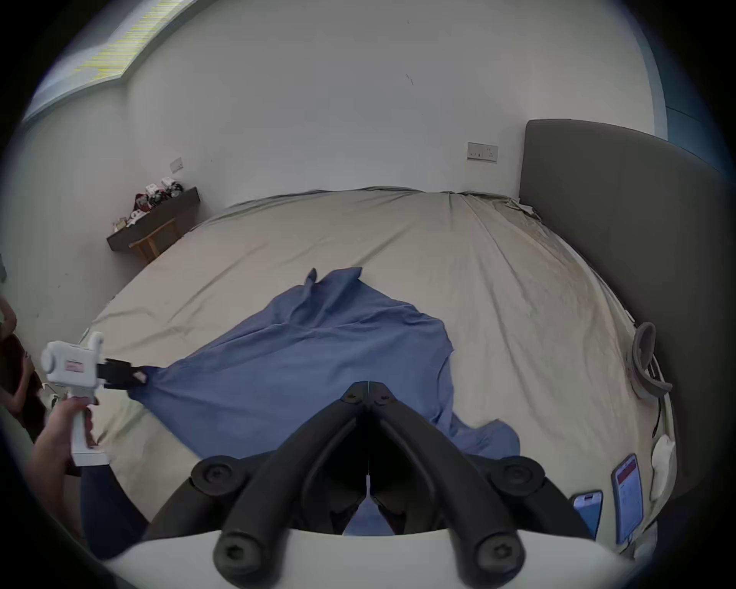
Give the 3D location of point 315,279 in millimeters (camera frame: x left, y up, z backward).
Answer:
(120, 36, -488)

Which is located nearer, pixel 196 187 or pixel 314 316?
pixel 314 316

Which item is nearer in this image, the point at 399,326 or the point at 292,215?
the point at 399,326

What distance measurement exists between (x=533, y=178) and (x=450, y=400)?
1.164 m

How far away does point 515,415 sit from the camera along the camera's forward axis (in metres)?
0.228

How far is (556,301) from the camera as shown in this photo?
1.256ft

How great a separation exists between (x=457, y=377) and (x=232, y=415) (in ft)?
1.117

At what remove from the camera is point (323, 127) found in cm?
96.4

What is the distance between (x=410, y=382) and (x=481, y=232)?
1.946ft

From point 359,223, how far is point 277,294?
41.9 centimetres

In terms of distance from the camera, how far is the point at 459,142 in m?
0.917

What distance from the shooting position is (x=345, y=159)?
1.079 meters

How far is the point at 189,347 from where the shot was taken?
35.0cm

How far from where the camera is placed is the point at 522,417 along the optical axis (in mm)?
223

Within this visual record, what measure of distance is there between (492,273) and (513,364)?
0.263 m

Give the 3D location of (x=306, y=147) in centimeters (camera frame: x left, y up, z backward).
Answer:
(35.2, 85.5, -104.4)

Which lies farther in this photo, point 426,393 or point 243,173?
point 243,173

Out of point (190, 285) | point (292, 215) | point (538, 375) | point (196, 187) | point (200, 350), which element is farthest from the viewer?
point (196, 187)

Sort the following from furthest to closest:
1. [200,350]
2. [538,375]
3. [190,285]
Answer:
[190,285] → [200,350] → [538,375]

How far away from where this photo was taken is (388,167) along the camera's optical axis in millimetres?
1084

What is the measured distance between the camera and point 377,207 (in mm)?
890

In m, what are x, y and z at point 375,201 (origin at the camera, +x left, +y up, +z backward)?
(-0.035, 0.437, -0.962)

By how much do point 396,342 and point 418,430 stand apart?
0.285m
